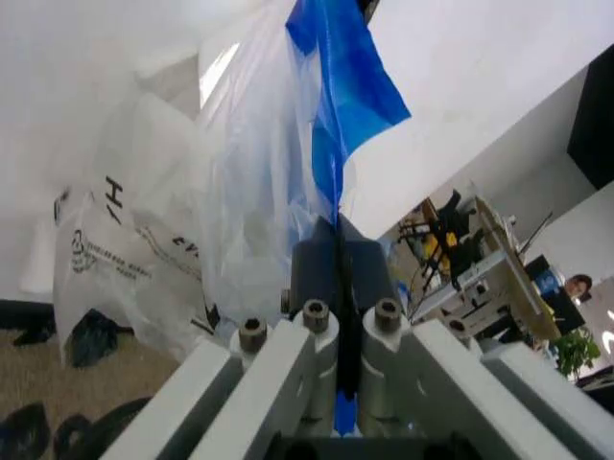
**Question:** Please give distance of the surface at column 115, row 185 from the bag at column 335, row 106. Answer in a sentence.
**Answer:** In the real scene, the surface at column 115, row 185 and the bag at column 335, row 106 are separated by 25.8 cm, point to point.

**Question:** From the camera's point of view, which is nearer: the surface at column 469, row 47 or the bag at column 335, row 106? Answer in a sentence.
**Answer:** In the depth comparison of the surface at column 469, row 47 and the bag at column 335, row 106, the closer one is the bag at column 335, row 106.

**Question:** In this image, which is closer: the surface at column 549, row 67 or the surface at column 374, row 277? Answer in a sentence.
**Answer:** The surface at column 549, row 67 and the surface at column 374, row 277 differ in depth, and the closer of them is the surface at column 374, row 277.

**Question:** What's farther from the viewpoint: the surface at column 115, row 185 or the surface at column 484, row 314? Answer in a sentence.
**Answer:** Checking the surface at column 115, row 185 against the surface at column 484, row 314, the farther from the camera turns out to be the surface at column 484, row 314.

